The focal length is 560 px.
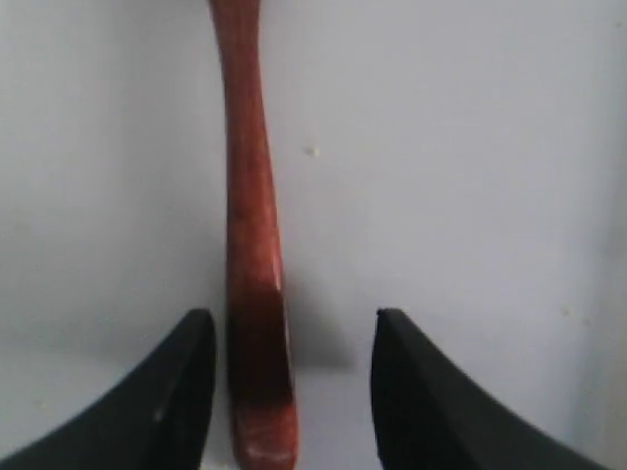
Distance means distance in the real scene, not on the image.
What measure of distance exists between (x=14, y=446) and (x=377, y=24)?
13.5 cm

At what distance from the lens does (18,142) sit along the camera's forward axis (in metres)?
0.134

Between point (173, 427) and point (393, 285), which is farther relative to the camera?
point (393, 285)

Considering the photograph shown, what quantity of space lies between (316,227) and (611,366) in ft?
0.250

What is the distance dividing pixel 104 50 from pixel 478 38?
0.090 meters

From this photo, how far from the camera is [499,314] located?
136 mm

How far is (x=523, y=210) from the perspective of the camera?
135 mm

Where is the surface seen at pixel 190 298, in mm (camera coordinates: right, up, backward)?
(-30, -16, -136)

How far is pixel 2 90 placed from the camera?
133 millimetres

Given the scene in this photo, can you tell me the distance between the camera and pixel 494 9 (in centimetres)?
13.2

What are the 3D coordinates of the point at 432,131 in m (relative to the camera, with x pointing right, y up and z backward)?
(0.029, 0.025, -0.134)

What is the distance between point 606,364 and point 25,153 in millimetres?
148

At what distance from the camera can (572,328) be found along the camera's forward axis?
0.447ft

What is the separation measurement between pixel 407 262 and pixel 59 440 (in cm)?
8.7

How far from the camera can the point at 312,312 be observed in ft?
0.447

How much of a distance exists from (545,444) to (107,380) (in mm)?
102

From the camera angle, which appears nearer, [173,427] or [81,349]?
[173,427]

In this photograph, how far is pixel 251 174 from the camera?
128 millimetres

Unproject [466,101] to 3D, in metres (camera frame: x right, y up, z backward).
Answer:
(0.036, 0.032, -0.133)

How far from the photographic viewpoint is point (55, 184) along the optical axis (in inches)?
5.31

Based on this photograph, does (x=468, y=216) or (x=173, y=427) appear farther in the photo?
(x=468, y=216)
